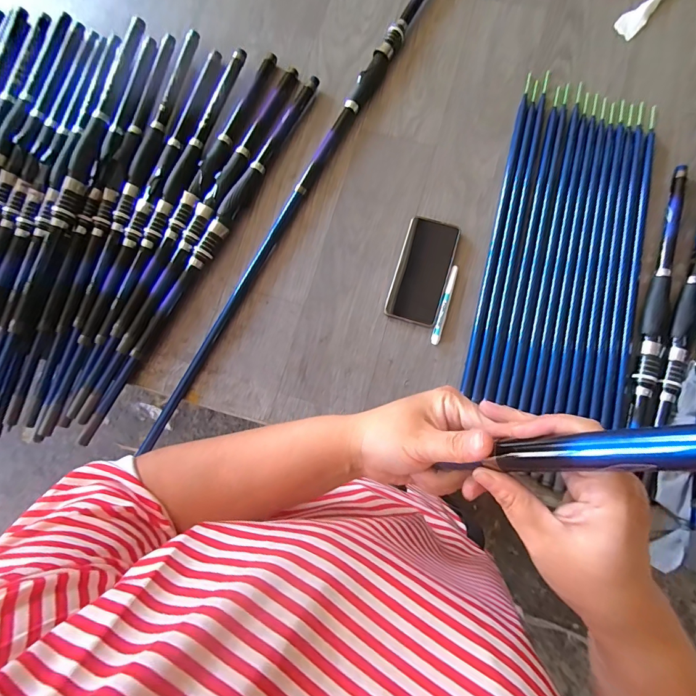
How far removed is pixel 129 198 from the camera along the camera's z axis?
2.007 feet

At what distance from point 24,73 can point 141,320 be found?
0.489 meters

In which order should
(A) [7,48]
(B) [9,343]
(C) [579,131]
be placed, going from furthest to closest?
(A) [7,48] → (C) [579,131] → (B) [9,343]

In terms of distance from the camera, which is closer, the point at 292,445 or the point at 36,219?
the point at 292,445

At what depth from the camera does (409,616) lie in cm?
20.8

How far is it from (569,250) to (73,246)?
2.382 ft

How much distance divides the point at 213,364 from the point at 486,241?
0.437 m

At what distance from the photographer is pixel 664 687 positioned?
208 mm

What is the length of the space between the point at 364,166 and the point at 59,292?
487mm

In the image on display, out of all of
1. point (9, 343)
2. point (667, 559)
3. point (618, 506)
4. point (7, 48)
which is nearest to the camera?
point (618, 506)

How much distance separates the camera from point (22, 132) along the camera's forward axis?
2.059ft

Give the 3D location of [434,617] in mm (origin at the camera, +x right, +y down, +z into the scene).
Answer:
(46, 142, 211)

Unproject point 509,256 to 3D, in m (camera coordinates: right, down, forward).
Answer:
(0.238, -0.135, 0.579)

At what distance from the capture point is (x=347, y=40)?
686 millimetres

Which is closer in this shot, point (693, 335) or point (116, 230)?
point (693, 335)

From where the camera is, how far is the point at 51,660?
6.93 inches

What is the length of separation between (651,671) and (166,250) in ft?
2.154

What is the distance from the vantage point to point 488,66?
2.155 ft

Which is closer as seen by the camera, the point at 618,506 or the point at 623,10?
the point at 618,506

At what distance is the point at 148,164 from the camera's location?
622 millimetres

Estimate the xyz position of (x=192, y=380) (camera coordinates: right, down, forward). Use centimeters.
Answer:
(-21.9, 4.5, 56.8)

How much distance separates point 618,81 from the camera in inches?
25.22

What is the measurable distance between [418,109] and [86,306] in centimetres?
59.6
